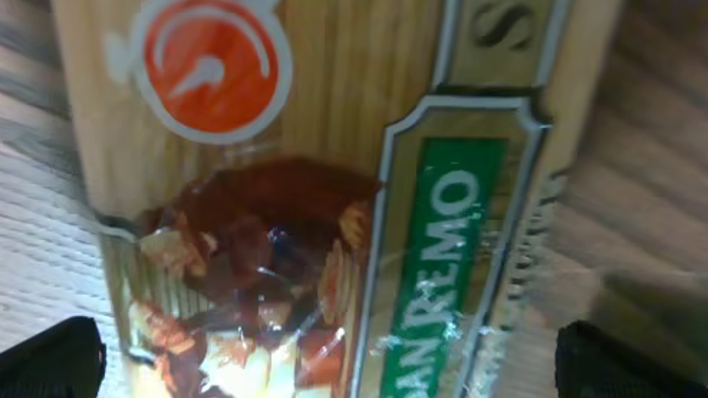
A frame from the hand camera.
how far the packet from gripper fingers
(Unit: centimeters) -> The separation between the fingertips and the packet measures 5.9 cm.
